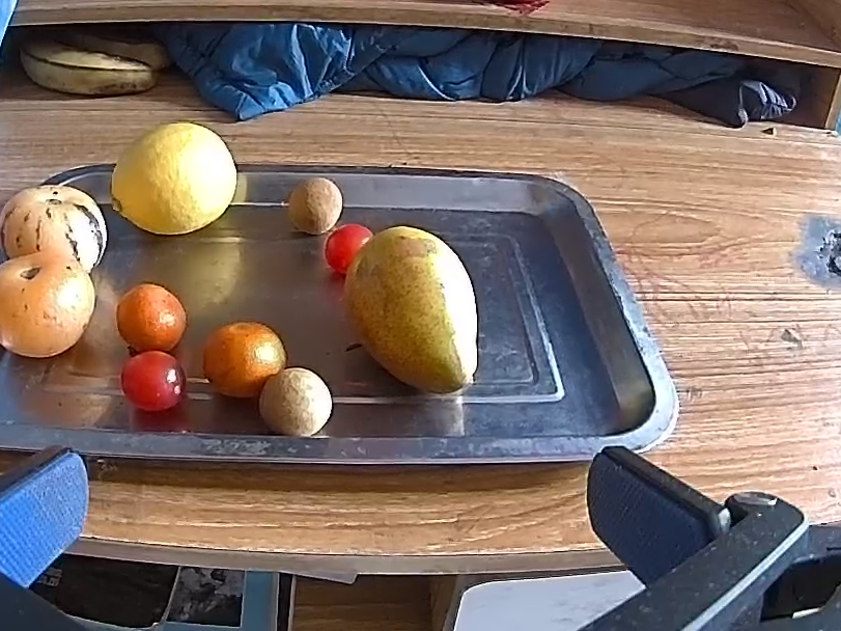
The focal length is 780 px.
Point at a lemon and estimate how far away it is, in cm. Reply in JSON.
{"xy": [174, 176], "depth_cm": 35.6}
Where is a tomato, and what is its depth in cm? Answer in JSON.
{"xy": [151, 378], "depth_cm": 28.3}
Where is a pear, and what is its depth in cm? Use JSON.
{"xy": [411, 298], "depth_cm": 28.9}
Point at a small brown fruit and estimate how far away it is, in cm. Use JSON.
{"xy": [313, 204], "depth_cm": 38.1}
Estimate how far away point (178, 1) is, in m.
0.493
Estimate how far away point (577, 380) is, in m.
0.312
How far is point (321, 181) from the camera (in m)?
0.386
